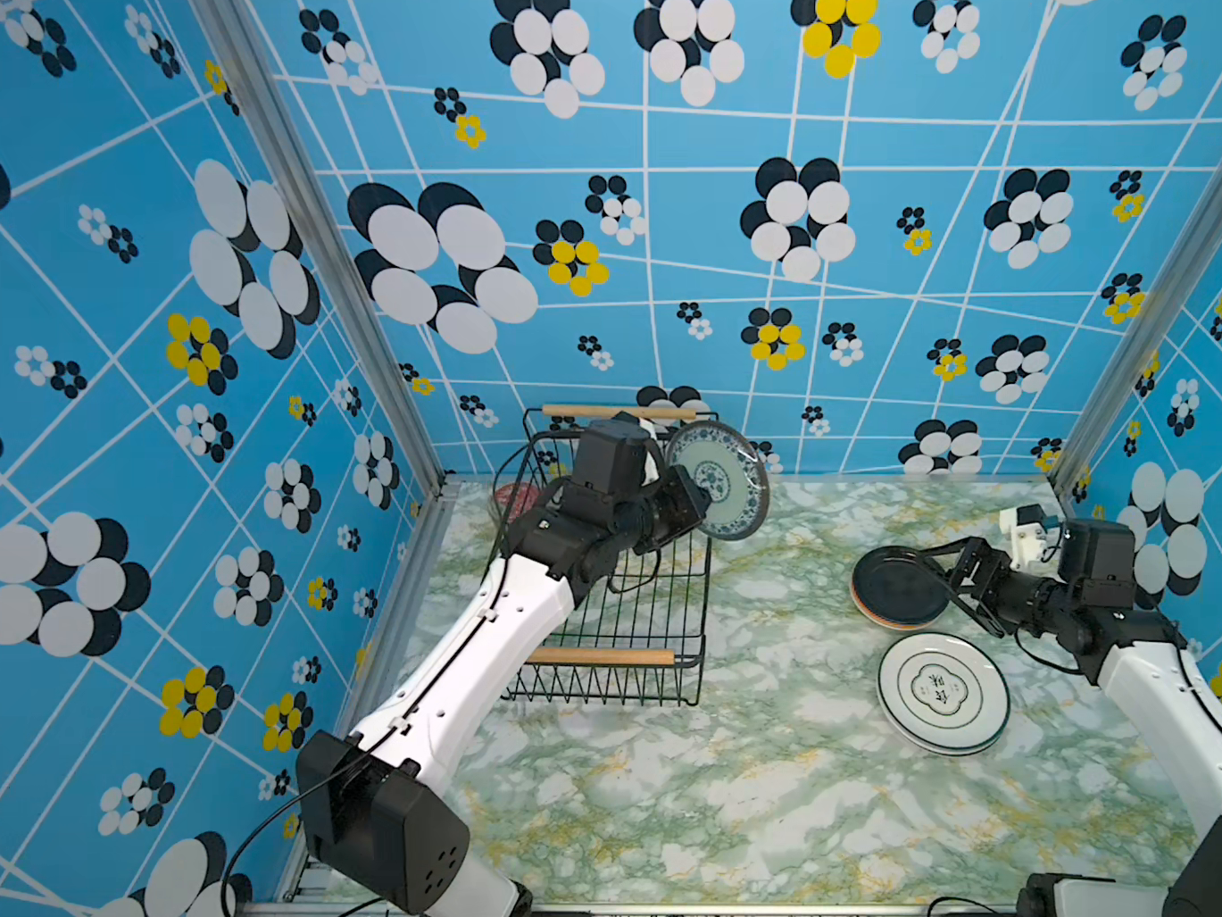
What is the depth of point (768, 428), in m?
1.195
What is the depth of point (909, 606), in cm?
101.2
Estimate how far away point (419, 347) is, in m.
1.050
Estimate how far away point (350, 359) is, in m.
0.994
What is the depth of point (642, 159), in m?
0.850
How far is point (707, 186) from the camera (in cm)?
88.0
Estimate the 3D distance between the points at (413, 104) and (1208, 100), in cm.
95.8
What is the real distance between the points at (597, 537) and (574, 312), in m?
0.585
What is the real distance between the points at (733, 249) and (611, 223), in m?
0.174
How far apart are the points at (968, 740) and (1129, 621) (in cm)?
33.1
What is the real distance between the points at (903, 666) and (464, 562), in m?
0.727
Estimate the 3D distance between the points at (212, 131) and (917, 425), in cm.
105.9
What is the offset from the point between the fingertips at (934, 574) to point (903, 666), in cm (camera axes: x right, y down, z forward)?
-0.2, 14.0, 12.1
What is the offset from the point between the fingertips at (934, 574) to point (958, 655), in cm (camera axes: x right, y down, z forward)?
7.8, 12.5, 12.5
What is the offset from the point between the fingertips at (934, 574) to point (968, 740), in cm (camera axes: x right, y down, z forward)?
5.9, 22.1, 3.6
